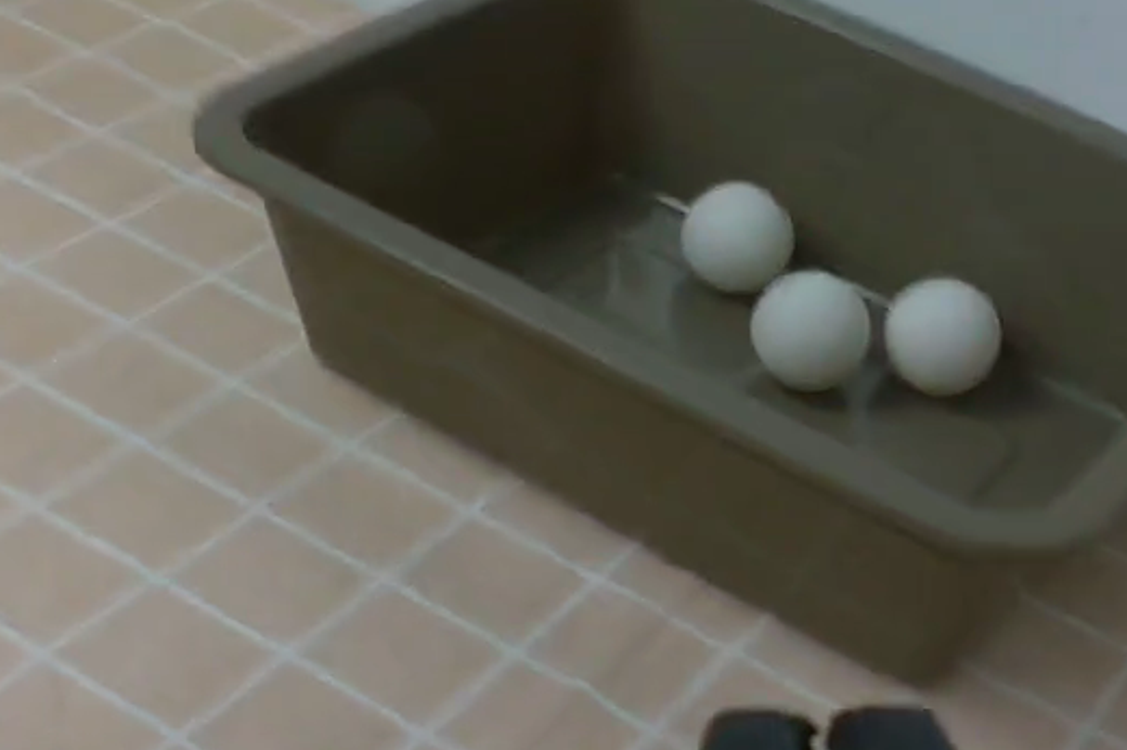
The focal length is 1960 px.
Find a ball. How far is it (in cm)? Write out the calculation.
Position in the image: (807, 313)
Opposite edges: (768, 372), (853, 287)
Span in pixels = √((853 − 768)² + (372 − 287)²) = 120 px
True span ≈ 4.0 cm
Distance = focal length × true span / span in pixels = 1960 × 4.0 / 120 = 65.3 cm
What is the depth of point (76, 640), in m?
0.541
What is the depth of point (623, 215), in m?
0.737
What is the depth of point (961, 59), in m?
0.684
